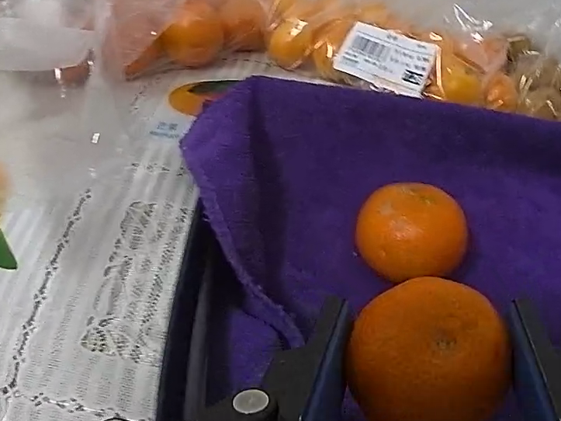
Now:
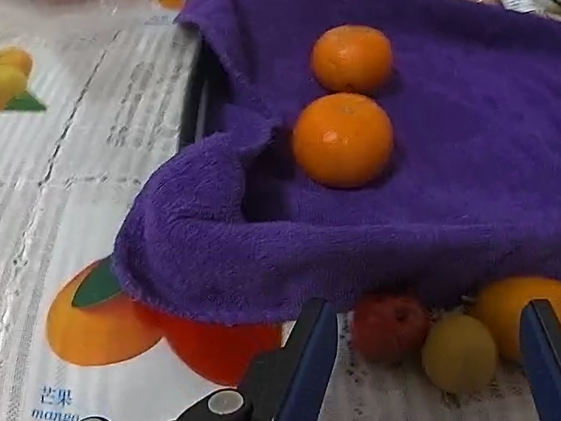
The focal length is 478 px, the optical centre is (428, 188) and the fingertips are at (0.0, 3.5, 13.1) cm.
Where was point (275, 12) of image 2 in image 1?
[312, 139]
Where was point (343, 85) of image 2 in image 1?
[399, 276]
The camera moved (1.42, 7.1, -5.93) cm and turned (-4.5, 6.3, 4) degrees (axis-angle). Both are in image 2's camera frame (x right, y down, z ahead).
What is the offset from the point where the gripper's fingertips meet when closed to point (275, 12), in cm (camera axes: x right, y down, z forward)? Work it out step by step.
Match in image 1: (312, 139)
Lens distortion: too large to triangulate
Estimated depth ≈ 26.0 cm
Right of the camera ≈ -9.1 cm
Down from the camera ≈ -10.4 cm
From the fingertips = (right, down, depth) - fingertips = (-9.1, -10.4, 26.0) - (0.0, 3.5, 13.1) = (-9.1, -13.9, 12.9) cm
Would closing now pinch that exact spot? no
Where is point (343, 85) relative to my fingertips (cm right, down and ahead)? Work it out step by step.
Match in image 1: (399, 276)
Lens distortion: small
Corrected for the turn = (399, 276) rotated by (4.5, -6.3, -4) degrees = (351, 242)
Parallax in y = 242 - 85 = 157 px
Pixels from centre = 242 - 188 = 54 px
Depth = (focal length × move down - pixels from centre × move ahead) / parallax = (478 × 7.1 - 54 × (-5.93)) / 157 = (3393.8 - (-320.22)) / 157 = 3714.02 / 157 = 23.7 cm
Right of the camera ≈ -4.3 cm
Down from the camera ≈ -5.2 cm
From the fingertips = (right, down, depth) - fingertips = (-4.3, -5.2, 23.7) - (0.0, 3.5, 13.1) = (-4.3, -8.7, 10.6) cm
Would closing now pinch that exact spot? no
